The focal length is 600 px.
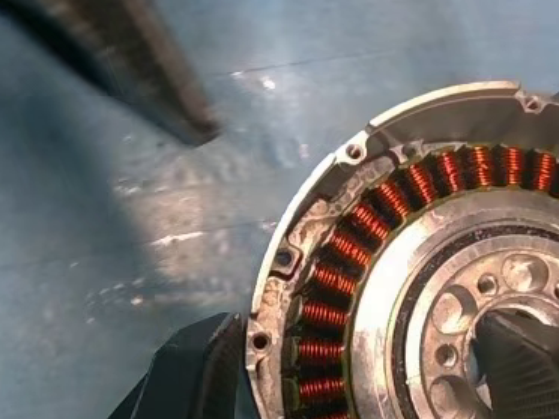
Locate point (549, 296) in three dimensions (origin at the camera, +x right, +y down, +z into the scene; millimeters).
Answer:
(51, 16, 109)

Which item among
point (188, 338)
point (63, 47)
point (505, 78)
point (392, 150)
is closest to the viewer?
point (63, 47)

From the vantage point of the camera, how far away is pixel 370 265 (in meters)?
0.11

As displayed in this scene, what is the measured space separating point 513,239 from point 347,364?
0.128 ft

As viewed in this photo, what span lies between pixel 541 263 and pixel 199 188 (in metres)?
0.07

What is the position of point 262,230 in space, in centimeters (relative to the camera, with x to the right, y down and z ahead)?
(-0.4, 0.5, 12.7)

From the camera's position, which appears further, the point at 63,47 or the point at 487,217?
the point at 487,217

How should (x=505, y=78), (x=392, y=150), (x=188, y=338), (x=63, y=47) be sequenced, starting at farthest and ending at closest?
(x=505, y=78) → (x=392, y=150) → (x=188, y=338) → (x=63, y=47)

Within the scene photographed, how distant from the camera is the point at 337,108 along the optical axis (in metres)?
0.14

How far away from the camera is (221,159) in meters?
0.13

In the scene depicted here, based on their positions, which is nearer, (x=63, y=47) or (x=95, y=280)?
(x=63, y=47)

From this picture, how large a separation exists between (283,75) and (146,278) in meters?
0.05

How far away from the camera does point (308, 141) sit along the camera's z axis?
13.4 centimetres

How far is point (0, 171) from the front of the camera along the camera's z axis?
4.67 inches

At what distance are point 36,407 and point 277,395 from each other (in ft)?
0.15

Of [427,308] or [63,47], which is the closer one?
[63,47]

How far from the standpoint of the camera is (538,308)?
10.8cm

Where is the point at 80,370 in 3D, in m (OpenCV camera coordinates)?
(-0.039, 0.031, 0.113)

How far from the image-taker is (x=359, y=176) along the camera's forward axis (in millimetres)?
112

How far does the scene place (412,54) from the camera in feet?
0.47

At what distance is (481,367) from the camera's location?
105mm

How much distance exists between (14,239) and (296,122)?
6.4 cm
